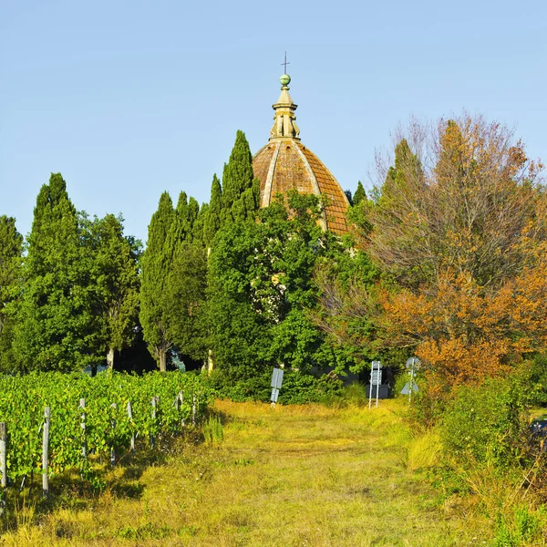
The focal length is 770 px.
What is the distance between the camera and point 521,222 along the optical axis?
26.8 meters

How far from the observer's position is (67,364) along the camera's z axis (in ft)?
137

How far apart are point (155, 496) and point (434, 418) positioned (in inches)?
345

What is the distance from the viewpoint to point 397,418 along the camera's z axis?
997 inches

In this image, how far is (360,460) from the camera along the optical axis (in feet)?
60.6

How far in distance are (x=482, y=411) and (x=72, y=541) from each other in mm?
7299

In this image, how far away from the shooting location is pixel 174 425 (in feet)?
69.7

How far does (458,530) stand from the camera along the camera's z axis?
11633mm

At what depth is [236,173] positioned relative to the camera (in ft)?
129

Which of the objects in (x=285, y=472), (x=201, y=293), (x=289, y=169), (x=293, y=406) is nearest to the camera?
(x=285, y=472)

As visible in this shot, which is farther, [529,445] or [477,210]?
[477,210]

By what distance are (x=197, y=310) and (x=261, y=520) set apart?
26.9m

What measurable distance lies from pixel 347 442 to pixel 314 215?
49.4 feet

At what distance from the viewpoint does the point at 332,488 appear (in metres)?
15.2

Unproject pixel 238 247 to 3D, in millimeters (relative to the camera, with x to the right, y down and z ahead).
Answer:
(-1518, -1124, 33469)

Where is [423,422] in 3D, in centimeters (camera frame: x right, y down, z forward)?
(398, 396, 2053)

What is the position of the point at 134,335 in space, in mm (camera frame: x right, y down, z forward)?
(-8367, 3704, 46562)

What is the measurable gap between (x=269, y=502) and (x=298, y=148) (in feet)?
146

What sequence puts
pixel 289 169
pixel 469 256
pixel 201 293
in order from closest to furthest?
pixel 469 256
pixel 201 293
pixel 289 169

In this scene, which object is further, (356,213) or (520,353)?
(356,213)

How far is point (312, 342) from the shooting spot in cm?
3353

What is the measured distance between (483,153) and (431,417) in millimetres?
10585

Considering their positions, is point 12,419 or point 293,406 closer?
point 12,419
